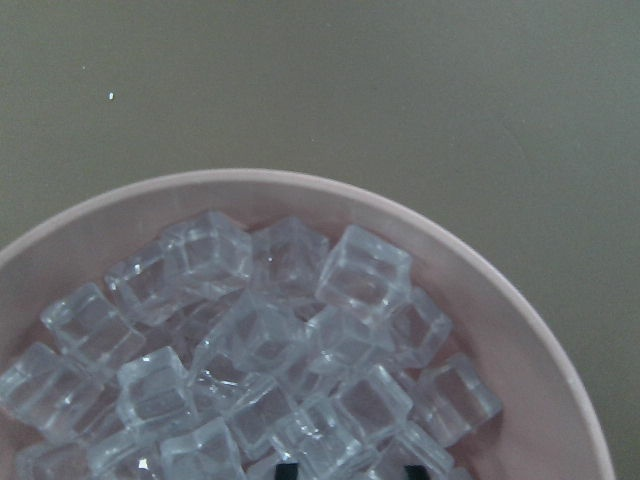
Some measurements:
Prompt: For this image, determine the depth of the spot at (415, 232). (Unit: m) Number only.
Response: 0.140

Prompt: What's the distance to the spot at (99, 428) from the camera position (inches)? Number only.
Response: 6.3

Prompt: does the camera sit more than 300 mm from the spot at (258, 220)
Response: no

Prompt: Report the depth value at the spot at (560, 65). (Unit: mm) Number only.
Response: 234

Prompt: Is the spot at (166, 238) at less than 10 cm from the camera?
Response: no

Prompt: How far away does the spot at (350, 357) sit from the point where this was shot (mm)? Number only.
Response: 160

